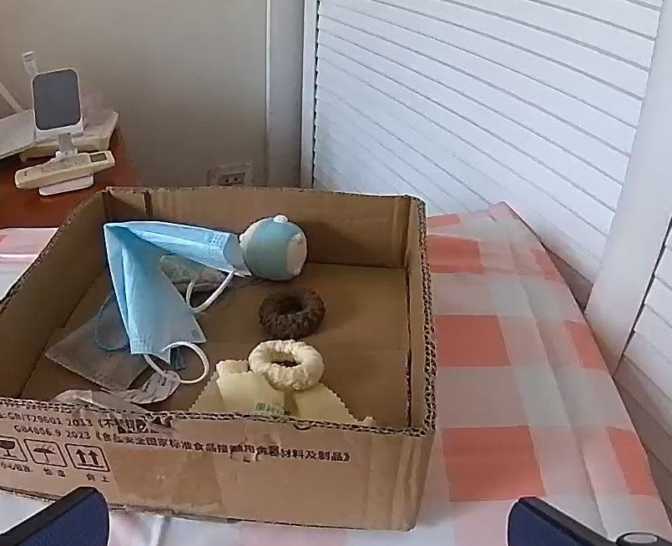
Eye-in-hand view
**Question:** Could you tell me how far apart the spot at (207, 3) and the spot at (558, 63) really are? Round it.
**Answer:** 67cm

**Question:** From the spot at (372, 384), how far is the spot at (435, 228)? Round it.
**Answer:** 25cm

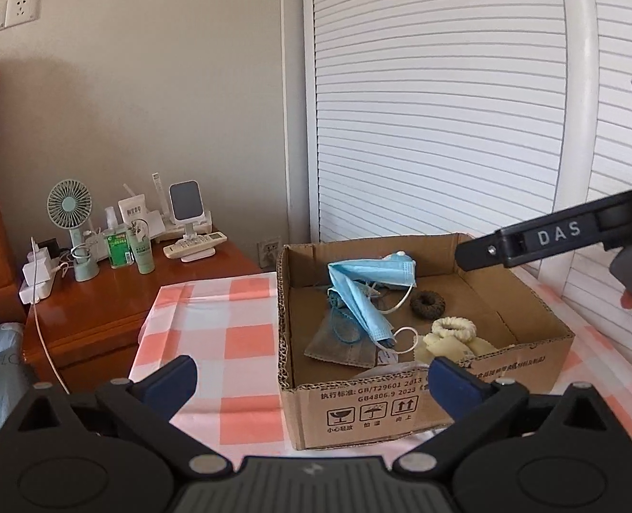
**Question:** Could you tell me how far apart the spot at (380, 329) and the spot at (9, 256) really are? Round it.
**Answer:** 75cm

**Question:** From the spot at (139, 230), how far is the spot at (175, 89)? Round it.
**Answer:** 42cm

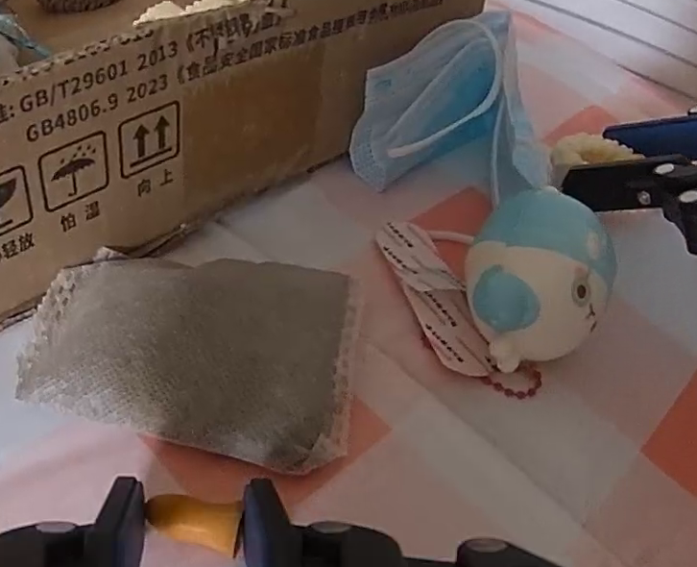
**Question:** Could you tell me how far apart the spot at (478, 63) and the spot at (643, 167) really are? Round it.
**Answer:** 7cm

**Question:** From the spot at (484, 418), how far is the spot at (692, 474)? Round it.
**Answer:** 7cm

